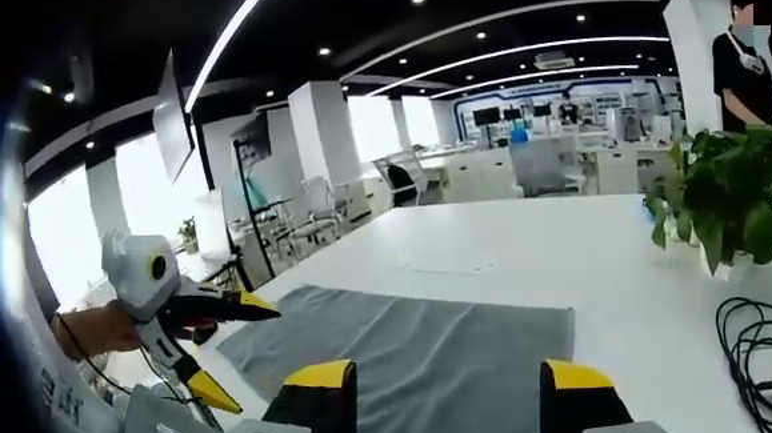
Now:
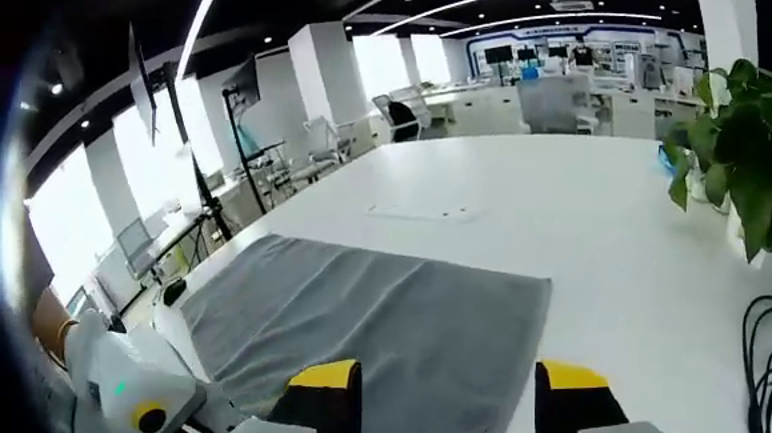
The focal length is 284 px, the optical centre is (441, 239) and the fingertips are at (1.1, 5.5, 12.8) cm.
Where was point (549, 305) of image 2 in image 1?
[575, 330]
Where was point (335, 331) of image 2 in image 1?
[404, 363]
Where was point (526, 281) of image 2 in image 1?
[553, 312]
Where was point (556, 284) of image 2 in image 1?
[577, 312]
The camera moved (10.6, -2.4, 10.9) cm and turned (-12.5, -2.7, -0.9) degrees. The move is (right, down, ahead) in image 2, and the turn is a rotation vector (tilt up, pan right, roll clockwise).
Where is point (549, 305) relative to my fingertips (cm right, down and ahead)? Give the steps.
Same point in image 1: (575, 330)
Lens distortion: too large to triangulate
Depth by eye ≈ 29.6 cm
Right of the camera ≈ 12.2 cm
Down from the camera ≈ 7.4 cm
Offset = (right, down, depth) − fingertips = (12.2, 7.4, 29.6) − (1.1, 5.5, 12.8) = (11.1, 1.9, 16.8) cm
If I closed now, would that point be between the fingertips? no
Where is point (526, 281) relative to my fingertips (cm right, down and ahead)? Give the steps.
Same point in image 1: (553, 312)
Lens distortion: too large to triangulate
Depth by eye ≈ 33.5 cm
Right of the camera ≈ 10.4 cm
Down from the camera ≈ 5.2 cm
Offset = (right, down, depth) − fingertips = (10.4, 5.2, 33.5) − (1.1, 5.5, 12.8) = (9.3, -0.3, 20.7) cm
If I closed now, would that point be between the fingertips? no
